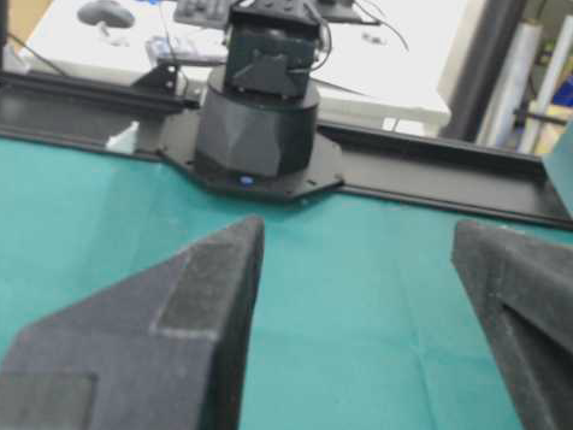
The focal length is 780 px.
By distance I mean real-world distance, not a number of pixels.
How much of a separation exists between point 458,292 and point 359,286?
0.09 meters

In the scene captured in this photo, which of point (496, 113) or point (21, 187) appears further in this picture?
point (496, 113)

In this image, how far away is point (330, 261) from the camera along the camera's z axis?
2.327ft

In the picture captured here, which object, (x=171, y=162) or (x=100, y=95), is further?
(x=100, y=95)

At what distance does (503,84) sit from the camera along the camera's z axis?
3.12m

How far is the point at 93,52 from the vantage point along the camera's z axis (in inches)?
48.72

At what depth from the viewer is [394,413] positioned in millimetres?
554

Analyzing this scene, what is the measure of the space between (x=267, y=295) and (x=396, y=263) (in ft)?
0.48

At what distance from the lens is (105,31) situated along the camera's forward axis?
4.314 ft

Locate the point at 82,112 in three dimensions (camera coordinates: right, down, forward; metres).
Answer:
(-0.236, -0.119, 0.899)

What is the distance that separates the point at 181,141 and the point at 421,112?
57.0cm

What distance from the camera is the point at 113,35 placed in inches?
52.11

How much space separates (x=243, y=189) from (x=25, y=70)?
397 millimetres

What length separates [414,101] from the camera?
1292mm

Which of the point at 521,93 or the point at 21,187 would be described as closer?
the point at 21,187

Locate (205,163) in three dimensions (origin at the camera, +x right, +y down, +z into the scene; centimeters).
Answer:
(-8.2, -5.2, 78.4)

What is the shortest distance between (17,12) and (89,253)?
2.12 m

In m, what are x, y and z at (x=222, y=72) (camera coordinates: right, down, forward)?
(-0.067, -0.148, 0.814)

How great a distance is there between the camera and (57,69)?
41.12 inches

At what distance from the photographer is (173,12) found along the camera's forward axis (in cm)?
148.1

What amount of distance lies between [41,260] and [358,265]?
0.909 feet

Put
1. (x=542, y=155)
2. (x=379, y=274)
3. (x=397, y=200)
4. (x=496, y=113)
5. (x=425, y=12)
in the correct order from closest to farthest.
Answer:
(x=379, y=274)
(x=397, y=200)
(x=542, y=155)
(x=425, y=12)
(x=496, y=113)

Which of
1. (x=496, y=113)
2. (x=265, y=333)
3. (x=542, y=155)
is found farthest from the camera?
(x=496, y=113)
